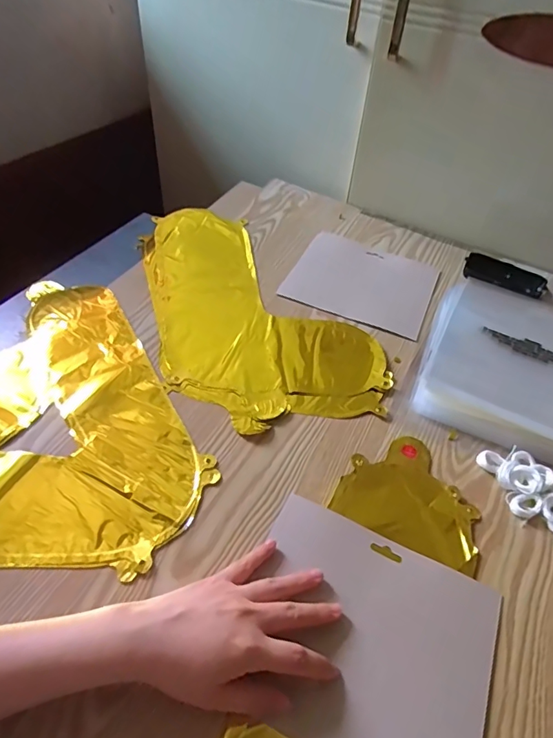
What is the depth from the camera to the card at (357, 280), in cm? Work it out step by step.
Opposite edges: (297, 262), (428, 305)
True span across the view ≈ 19.4 cm
Span in the image = √((428 − 297)² + (305 − 262)²) = 138 px
Focal length ≈ 470 px
Distance = focal length × true span ÷ span in the image = 470 × 19.4 ÷ 138 = 66.1 cm
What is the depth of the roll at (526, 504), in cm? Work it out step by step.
Opposite edges: (506, 500), (542, 500)
True span across the view ≈ 3.4 cm
Span in the image = 542 − 506 = 36 px
Distance = focal length × true span ÷ span in the image = 470 × 3.4 ÷ 36 = 44.4 cm
